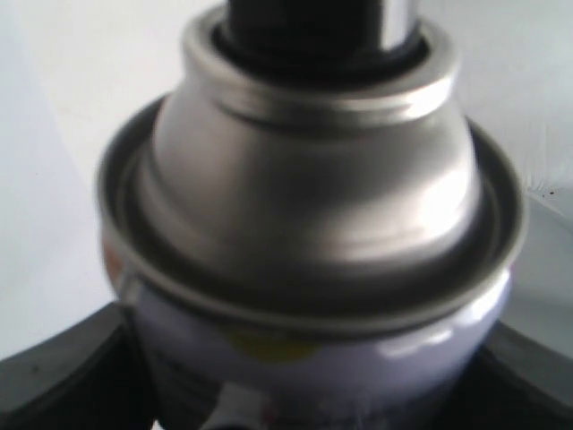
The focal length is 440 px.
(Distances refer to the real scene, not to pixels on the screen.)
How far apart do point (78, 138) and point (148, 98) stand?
6.1 centimetres

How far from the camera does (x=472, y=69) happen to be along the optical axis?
71.6 centimetres

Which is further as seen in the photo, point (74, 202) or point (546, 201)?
point (546, 201)

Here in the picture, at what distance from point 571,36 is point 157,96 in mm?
644

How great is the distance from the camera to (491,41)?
2.251 feet

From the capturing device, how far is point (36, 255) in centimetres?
19.9

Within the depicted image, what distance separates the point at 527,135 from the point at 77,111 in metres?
0.718

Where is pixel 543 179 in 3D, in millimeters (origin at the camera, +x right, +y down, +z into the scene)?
(432, -30, 748)

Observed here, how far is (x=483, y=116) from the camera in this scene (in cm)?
74.5

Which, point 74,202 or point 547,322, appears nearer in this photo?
point 74,202

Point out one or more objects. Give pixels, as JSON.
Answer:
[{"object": "spray can", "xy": [313, 188]}]

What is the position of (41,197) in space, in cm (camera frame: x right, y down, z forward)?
(-11.0, 0.0, 20.1)

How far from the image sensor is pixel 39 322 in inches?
7.90

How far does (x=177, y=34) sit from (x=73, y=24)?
0.290ft

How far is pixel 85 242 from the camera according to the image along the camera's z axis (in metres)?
0.225

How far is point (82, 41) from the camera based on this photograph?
22.5 cm

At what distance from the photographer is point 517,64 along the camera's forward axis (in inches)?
27.18

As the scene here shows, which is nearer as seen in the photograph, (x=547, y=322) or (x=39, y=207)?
(x=39, y=207)
